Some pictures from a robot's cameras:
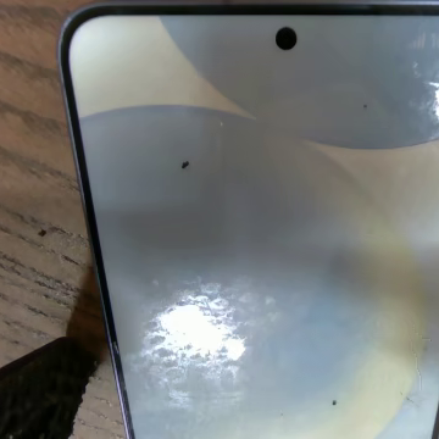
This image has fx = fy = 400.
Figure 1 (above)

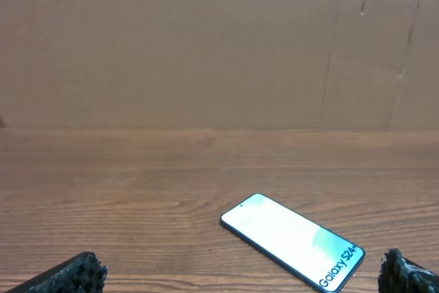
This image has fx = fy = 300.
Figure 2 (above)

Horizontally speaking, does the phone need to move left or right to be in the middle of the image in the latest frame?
left
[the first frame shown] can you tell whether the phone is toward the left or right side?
right
